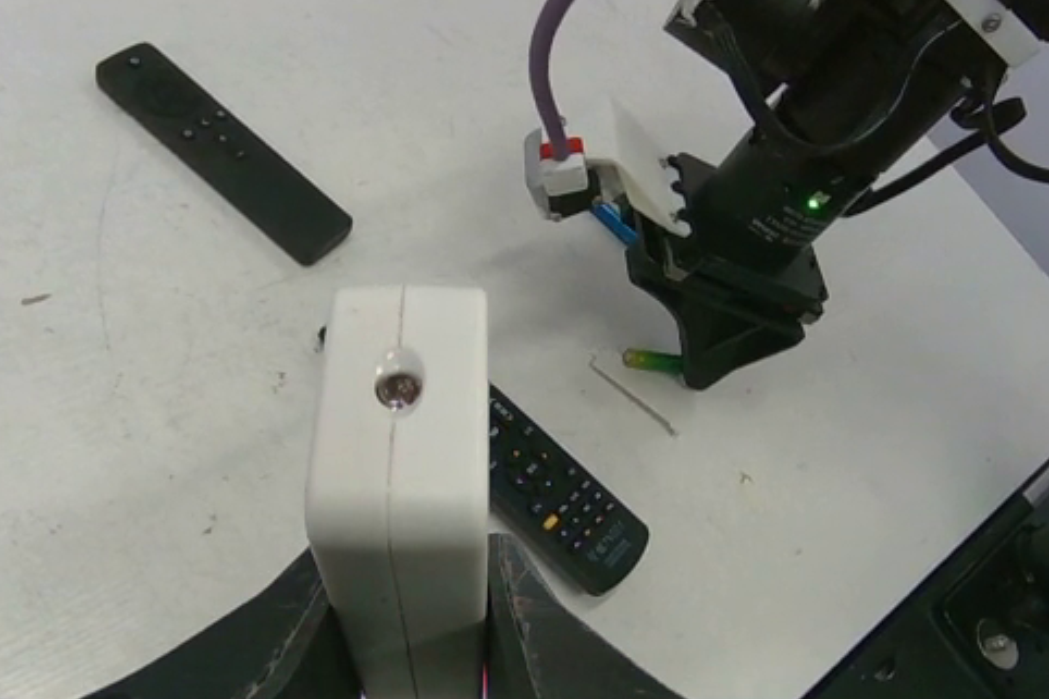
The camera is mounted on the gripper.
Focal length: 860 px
Input: If the remote control at <562, 497> were mistakenly moved to exactly where the slim black remote at <225, 151> is, would it shift to the left or right?
Output: left
Input: Suppose the robot is aiming for the slim black remote at <225, 151> but is positioned above the green battery at <638, 360> by mistake. To fix this, should it move left or right?
Output: left
